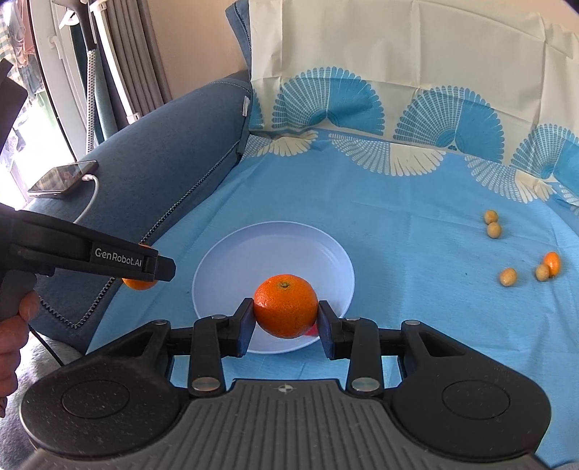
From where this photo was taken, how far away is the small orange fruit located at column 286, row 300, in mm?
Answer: 127 mm.
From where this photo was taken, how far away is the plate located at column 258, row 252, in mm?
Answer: 371 mm.
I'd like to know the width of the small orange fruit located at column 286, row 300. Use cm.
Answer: 3.1 cm wide.
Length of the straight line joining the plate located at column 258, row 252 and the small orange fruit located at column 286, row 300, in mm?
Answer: I'd say 247 mm.
